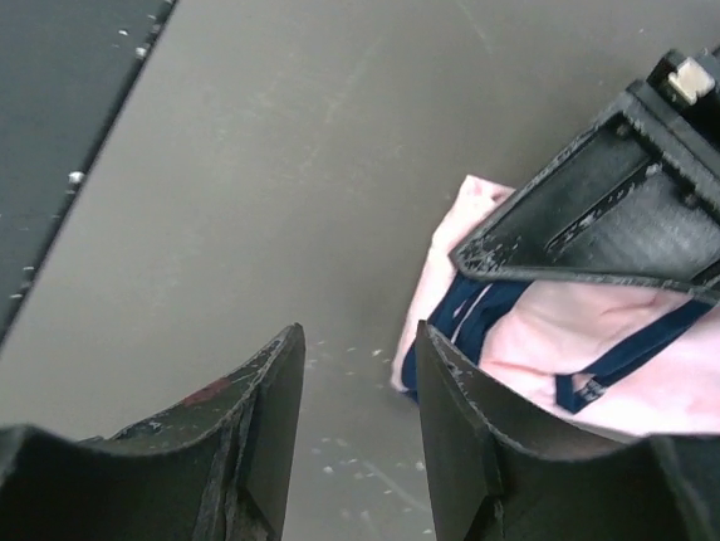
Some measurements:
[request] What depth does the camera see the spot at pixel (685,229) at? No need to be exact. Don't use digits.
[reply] fifteen centimetres
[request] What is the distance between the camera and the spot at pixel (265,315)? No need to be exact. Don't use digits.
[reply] twenty centimetres
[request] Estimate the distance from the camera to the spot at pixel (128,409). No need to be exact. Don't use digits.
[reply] twenty centimetres
